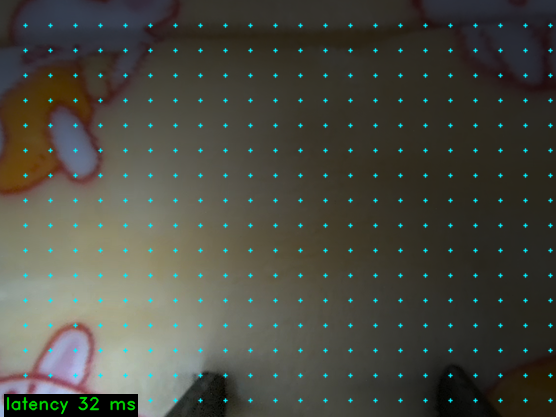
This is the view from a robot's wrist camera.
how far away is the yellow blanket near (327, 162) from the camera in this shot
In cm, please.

About 9.4 cm.

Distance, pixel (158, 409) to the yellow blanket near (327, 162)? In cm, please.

About 7.7 cm.

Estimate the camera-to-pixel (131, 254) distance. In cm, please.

About 10.4 cm.

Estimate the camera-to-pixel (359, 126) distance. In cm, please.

About 9.2 cm.

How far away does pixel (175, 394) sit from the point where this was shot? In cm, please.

About 9.7 cm.

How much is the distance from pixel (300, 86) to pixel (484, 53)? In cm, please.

About 5.5 cm.

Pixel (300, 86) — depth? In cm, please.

About 9.5 cm.

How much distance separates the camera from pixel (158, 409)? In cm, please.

About 9.7 cm.

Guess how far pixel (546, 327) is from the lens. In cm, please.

About 8.1 cm.

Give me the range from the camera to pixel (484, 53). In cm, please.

About 8.7 cm.

